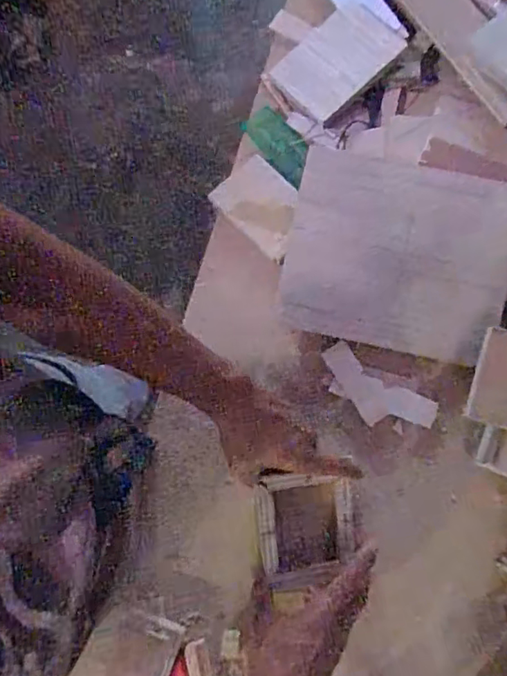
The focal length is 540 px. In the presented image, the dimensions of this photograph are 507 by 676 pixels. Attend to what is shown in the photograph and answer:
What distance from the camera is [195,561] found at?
0.560 meters

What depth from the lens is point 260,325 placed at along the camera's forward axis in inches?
24.49

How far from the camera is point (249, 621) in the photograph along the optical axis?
0.540 m

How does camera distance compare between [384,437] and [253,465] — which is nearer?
[253,465]

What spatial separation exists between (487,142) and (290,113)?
0.769 ft

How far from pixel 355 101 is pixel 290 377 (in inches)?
13.65

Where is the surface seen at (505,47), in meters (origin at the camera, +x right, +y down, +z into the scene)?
(0.294, -0.339, 0.627)

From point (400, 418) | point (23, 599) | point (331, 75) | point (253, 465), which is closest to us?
point (23, 599)

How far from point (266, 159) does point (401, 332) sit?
0.266m

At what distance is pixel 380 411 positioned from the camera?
59.4 centimetres

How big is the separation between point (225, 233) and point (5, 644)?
1.555 ft

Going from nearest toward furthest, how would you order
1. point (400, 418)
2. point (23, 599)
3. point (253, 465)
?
point (23, 599)
point (253, 465)
point (400, 418)

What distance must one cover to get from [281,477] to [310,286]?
215 mm

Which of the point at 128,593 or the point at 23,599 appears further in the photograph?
the point at 128,593

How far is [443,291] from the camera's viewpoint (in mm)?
592

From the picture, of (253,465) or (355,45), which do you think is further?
(355,45)

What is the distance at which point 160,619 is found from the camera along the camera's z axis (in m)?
0.555

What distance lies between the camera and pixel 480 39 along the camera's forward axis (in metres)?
0.672

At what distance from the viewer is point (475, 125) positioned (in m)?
0.628

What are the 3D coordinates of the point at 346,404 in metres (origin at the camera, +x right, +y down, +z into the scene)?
(0.103, 0.073, 0.596)

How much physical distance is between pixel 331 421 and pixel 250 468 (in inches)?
4.85

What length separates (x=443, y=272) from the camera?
590mm

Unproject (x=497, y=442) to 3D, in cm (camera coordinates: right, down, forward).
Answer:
(24.1, 10.3, 53.2)
